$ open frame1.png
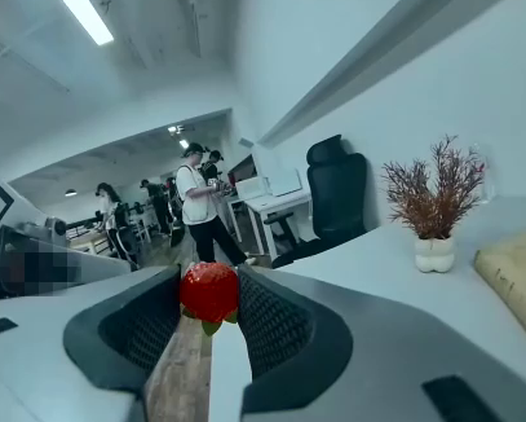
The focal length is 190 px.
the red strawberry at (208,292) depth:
0.10 metres
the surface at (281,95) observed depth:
1.51 metres
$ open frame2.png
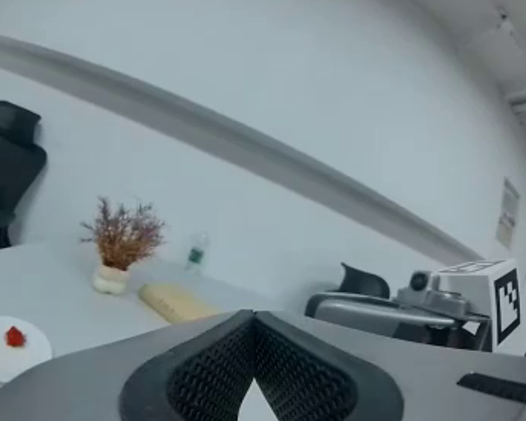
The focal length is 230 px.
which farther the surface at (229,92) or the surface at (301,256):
the surface at (301,256)
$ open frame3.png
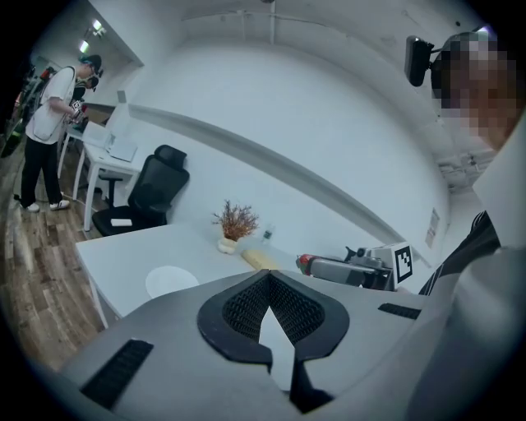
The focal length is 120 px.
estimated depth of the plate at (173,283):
0.27 metres
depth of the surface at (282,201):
1.09 metres
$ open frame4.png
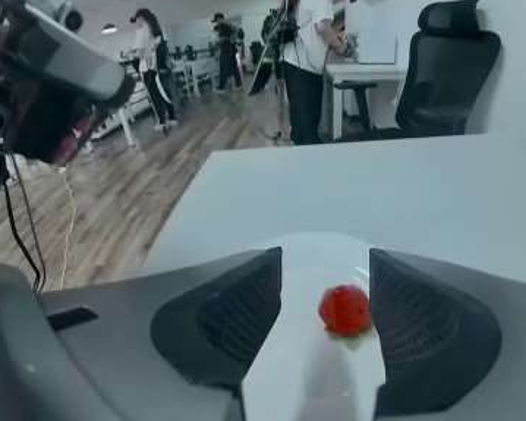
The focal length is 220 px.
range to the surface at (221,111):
3.45 metres
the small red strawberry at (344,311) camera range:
0.13 metres
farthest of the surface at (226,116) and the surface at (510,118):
the surface at (226,116)
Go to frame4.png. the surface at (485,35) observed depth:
0.39 metres
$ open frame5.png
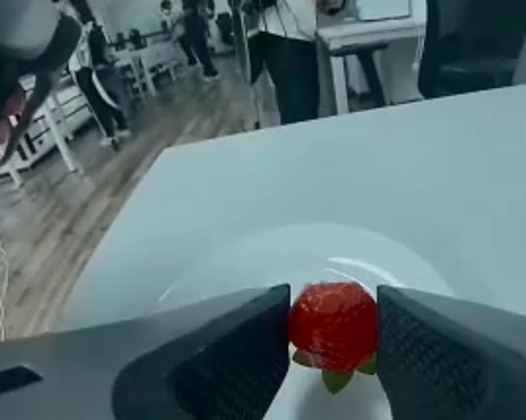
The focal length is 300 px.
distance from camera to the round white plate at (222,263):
0.18 metres
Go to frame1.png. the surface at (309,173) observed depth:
1.56 metres
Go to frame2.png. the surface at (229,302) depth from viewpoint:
0.90 metres
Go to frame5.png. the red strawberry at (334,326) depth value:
0.10 metres
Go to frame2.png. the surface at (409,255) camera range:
1.39 metres
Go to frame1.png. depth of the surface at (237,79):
2.39 metres
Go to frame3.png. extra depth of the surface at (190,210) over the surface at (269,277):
1.00 metres
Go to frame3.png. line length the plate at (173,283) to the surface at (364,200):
1.35 metres
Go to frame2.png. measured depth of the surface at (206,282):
1.01 metres
